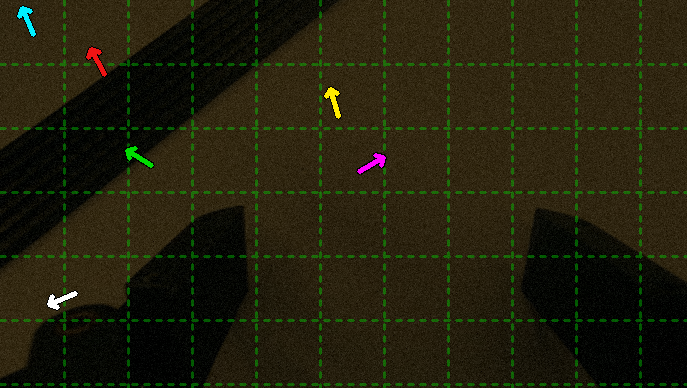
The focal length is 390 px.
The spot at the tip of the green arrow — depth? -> 0.125 m
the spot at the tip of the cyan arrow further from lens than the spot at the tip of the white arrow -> yes
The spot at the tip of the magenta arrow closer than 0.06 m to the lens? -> no
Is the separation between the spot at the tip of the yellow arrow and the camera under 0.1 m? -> no
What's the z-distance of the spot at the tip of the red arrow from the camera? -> 0.153 m
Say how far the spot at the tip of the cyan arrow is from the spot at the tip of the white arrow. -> 0.137 m
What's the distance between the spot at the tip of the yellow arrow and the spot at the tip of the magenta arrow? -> 0.035 m
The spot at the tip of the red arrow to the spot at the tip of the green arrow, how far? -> 0.059 m
